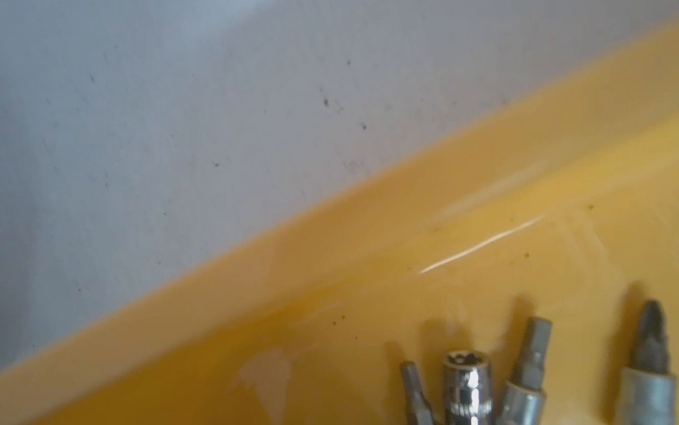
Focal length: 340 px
(1) Taking depth into account, what's the distance between pixel (653, 408) and pixel (430, 29)? Measure in mm. Digits only.
Solution: 102
(2) What's the distance to pixel (653, 408) from the camera position? Measure in mm. Digits only.
Solution: 86
(3) Where along the depth axis is pixel (233, 380), counting from the camera? Measure in mm. Digits only.
Solution: 91
